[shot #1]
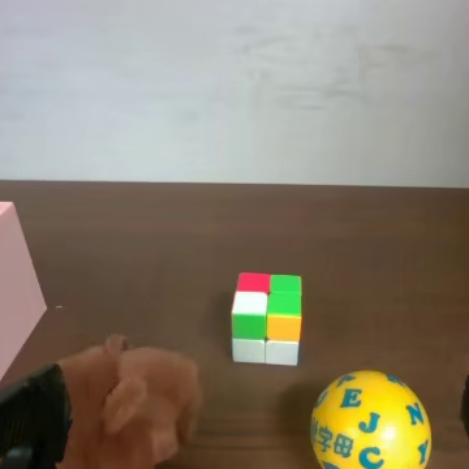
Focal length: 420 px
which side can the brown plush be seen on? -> left
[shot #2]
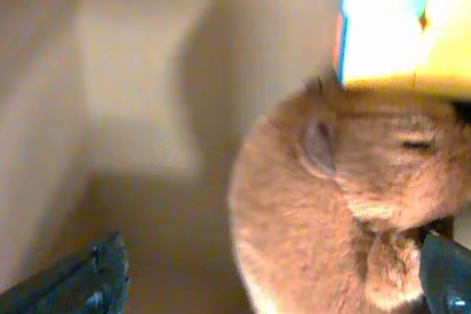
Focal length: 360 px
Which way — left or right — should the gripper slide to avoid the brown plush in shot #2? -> left
